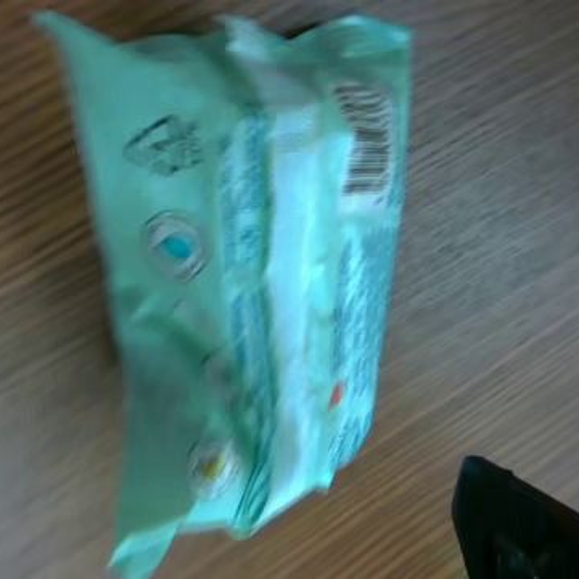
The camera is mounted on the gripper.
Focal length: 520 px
Question: sideways and vertical correction to aim the gripper at the teal packet?
A) 0.1 in to the right, 2.3 in up B) 0.1 in to the right, 2.3 in down
Answer: A) 0.1 in to the right, 2.3 in up

Question: From this vantage point, how far off is the teal packet?
A) 16.4 in B) 3.6 in C) 7.7 in
Answer: B) 3.6 in

